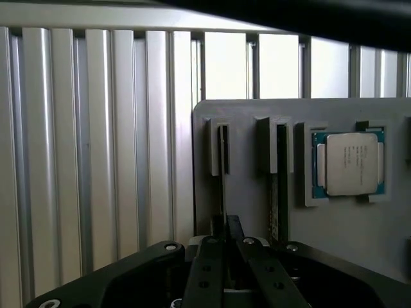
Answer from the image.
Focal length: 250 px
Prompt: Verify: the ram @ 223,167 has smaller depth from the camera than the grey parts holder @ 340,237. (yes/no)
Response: yes

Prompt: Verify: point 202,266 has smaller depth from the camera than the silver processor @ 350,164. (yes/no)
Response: yes

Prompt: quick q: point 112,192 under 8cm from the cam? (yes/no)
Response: no

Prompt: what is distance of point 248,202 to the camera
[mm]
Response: roughly 176mm

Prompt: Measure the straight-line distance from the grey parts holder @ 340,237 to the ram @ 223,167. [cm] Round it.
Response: roughly 11cm

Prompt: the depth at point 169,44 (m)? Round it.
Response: roughly 0.18m

